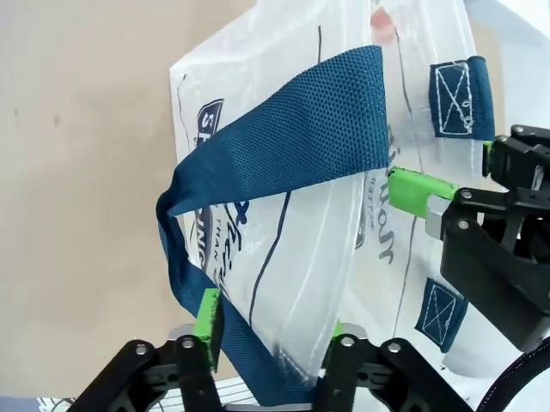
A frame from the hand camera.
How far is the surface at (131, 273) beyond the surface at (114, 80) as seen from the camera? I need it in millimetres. The extra depth of the surface at (131, 273) over the surface at (114, 80) is 64 mm.
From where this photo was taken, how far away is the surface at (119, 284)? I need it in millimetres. The surface at (119, 284) has a depth from the camera of 362 mm.
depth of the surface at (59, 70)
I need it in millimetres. From the lens, the surface at (59, 70) is about 273 mm away.
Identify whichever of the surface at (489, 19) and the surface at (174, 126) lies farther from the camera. Of the pair the surface at (489, 19) and the surface at (174, 126), the one farther out is the surface at (489, 19).
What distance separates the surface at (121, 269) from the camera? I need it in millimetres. Along the camera's viewing axis, the surface at (121, 269) is 359 mm out.
